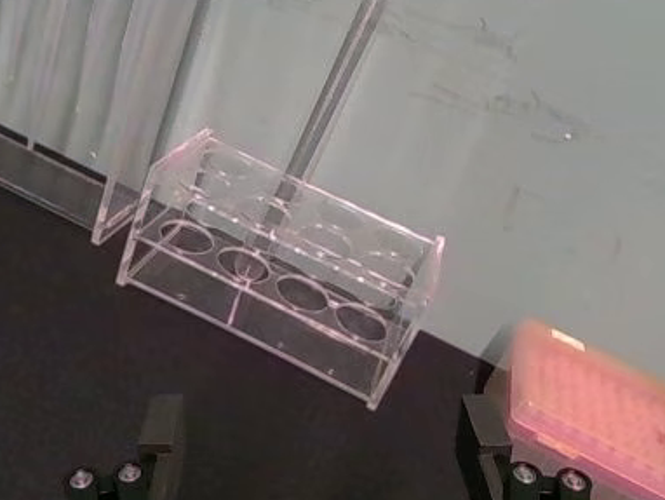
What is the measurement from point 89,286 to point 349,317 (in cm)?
14.9

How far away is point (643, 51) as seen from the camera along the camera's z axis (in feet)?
1.139

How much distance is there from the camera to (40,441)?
0.273m

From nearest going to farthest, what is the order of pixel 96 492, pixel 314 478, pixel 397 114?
1. pixel 96 492
2. pixel 314 478
3. pixel 397 114

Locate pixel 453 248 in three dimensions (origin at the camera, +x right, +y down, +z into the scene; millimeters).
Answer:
(72, -2, 418)

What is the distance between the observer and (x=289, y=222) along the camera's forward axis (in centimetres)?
42.0

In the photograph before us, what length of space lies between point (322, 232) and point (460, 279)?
0.290ft

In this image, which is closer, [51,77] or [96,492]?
[96,492]

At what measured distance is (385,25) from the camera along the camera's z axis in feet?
1.216

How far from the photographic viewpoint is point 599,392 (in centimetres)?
36.5

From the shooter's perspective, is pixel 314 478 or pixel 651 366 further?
pixel 651 366

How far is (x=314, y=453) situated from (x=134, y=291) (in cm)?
12.8

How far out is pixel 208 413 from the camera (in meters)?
0.320

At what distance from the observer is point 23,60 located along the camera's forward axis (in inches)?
16.88

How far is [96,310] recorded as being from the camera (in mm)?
343

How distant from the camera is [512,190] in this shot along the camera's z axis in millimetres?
394

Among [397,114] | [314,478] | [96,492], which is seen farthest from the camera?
[397,114]

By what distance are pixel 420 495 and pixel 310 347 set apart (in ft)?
0.311

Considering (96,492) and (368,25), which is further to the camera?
(368,25)

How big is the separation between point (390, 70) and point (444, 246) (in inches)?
4.36

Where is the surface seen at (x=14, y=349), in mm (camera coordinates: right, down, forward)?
(-143, 45, 303)

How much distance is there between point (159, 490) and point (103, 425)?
168 mm

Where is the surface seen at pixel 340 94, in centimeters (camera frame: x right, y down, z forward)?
(0.4, -9.0, 39.4)
